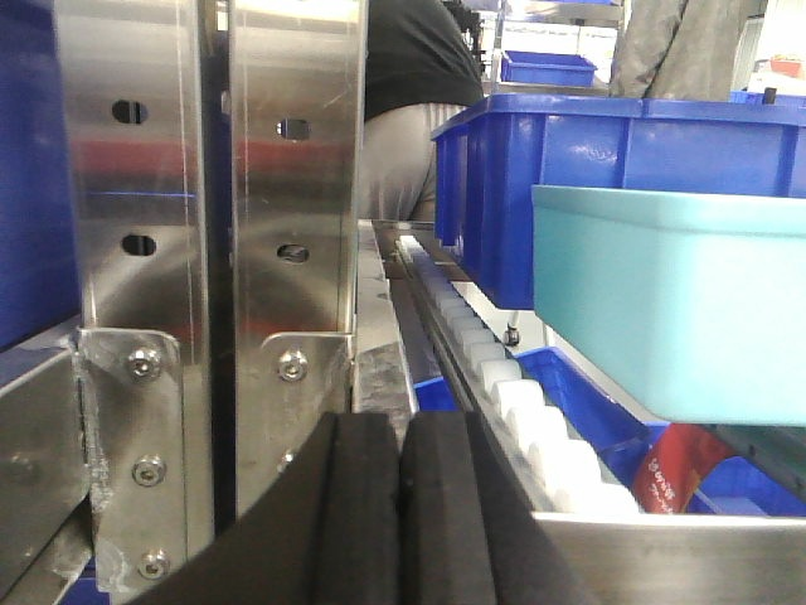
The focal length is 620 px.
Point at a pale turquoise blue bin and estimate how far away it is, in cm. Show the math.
Location: (675, 289)
Edges: (665, 418), (673, 192)
Apparent span = √((673 − 665)² + (418 − 192)²) = 226 px
Actual span ≈ 10.4 cm
Depth = focal length × actual span ÷ apparent span = 620 × 10.4 ÷ 226 = 28.5 cm
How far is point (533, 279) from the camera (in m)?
0.501
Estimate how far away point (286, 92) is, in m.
0.236
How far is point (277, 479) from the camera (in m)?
0.091
